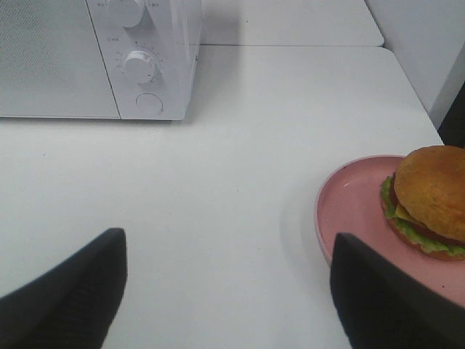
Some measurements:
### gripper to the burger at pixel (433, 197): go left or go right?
right

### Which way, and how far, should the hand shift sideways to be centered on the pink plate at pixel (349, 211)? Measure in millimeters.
right: 136 millimeters

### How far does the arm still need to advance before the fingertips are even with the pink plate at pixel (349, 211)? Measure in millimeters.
259 millimeters

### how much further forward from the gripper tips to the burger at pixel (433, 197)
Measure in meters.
0.183 meters

